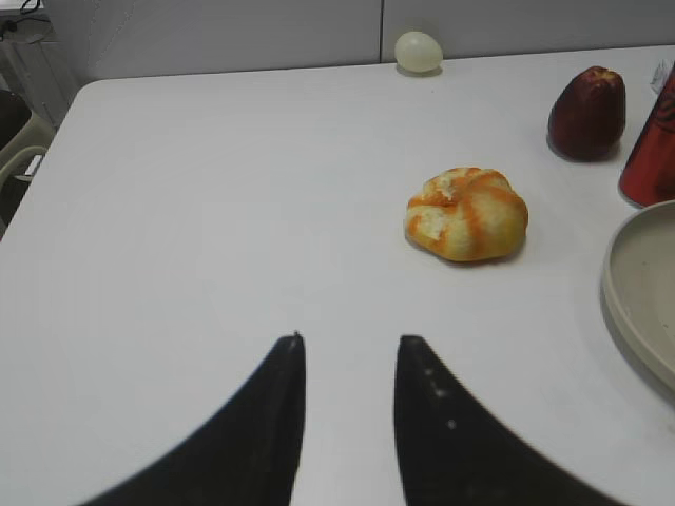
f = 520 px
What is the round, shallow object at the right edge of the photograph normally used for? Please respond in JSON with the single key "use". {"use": "holding or serving food"}
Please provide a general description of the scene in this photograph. The photograph shows a white tabletop viewed from above, with the dark fingers of a gripper extending in from the lower edge. Several objects rest toward the right and far sides of the table, while the left side is largely empty. A grey vertical surface stands behind the far edge of the table.
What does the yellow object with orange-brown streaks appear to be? A bread roll or bun.
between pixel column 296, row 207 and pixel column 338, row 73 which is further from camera Pixel column 338, row 73.
